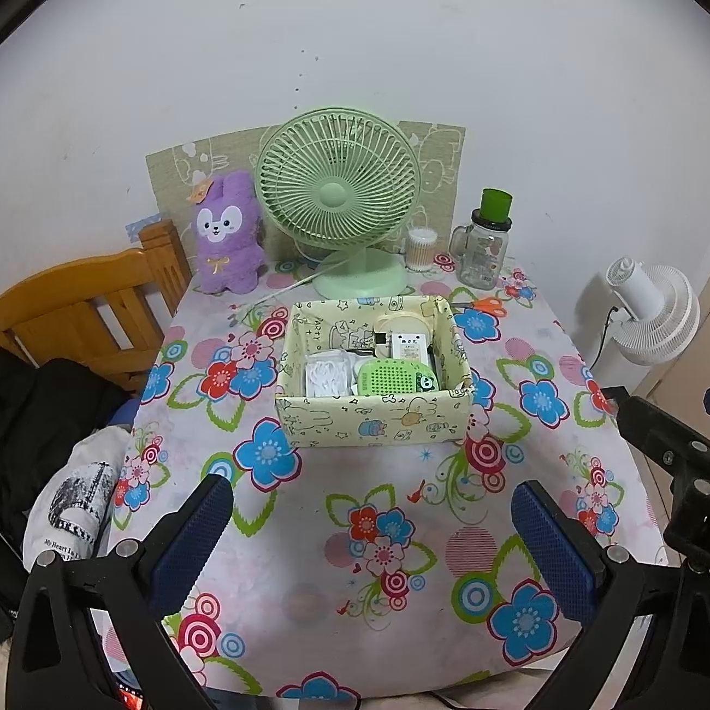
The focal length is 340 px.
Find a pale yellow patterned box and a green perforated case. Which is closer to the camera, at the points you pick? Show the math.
Pale yellow patterned box: pixel (422, 418), depth ≈ 33.8 cm
Green perforated case: pixel (389, 376), depth ≈ 38.0 cm
Comparison: 33.8 < 38.0
Closer to the camera: pale yellow patterned box
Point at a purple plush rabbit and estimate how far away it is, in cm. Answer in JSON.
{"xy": [228, 215], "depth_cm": 49.1}
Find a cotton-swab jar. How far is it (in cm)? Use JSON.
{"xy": [422, 237], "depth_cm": 57.9}
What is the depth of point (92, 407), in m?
0.666
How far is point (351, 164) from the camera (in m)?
0.333
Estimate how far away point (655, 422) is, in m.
0.094
